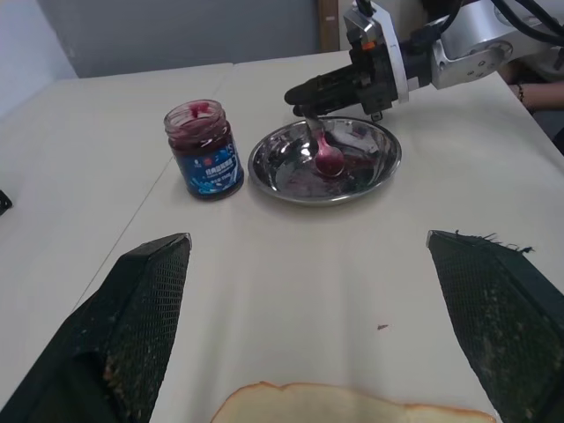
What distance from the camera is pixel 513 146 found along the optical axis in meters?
0.325

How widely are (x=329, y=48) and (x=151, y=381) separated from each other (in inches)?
30.37

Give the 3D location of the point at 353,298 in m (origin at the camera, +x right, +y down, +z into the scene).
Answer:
(0.047, 0.054, 0.231)

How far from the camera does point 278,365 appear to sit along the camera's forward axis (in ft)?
0.671

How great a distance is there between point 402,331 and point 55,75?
839 mm

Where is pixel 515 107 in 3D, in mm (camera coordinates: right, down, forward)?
(254, -120, 374)

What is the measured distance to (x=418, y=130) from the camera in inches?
14.40

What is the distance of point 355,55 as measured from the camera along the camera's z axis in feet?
1.056

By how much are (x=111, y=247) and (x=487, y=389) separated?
0.998ft

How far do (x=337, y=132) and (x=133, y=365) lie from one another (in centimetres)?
32.4

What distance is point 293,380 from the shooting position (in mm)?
196

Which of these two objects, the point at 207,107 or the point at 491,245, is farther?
the point at 207,107

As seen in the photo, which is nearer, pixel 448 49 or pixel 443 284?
pixel 443 284

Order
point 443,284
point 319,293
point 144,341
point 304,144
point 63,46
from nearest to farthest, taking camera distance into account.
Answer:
point 144,341 → point 443,284 → point 319,293 → point 304,144 → point 63,46

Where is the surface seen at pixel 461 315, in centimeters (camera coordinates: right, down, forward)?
(4.4, 2.4, 8.4)

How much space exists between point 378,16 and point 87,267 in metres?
0.332

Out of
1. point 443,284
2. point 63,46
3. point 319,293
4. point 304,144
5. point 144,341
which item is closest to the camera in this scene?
point 144,341

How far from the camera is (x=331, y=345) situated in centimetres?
20.9

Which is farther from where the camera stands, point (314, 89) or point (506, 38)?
point (314, 89)

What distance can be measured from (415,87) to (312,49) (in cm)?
46.6

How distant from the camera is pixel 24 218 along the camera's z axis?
0.360 meters

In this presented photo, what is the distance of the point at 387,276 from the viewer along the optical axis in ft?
0.788

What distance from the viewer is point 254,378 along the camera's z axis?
20.1cm
